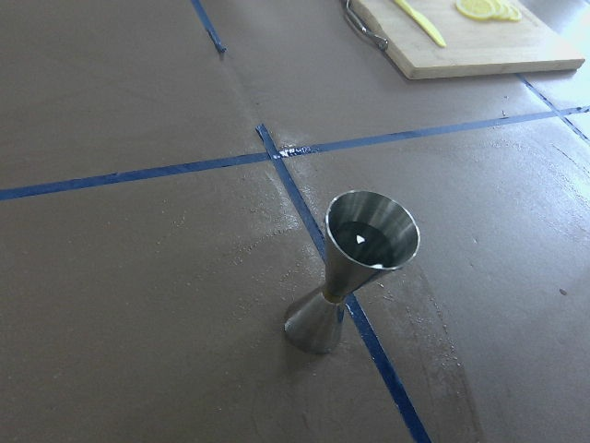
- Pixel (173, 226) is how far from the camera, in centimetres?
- Roughly 32.1 cm.
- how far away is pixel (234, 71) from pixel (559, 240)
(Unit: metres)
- Roughly 0.363 m.
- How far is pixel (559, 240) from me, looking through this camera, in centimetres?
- Roughly 40.6 cm.
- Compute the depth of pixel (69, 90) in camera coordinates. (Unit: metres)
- Roughly 0.381 m.
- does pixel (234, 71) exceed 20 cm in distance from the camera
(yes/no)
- Yes.
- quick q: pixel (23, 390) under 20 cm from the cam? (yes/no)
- No.
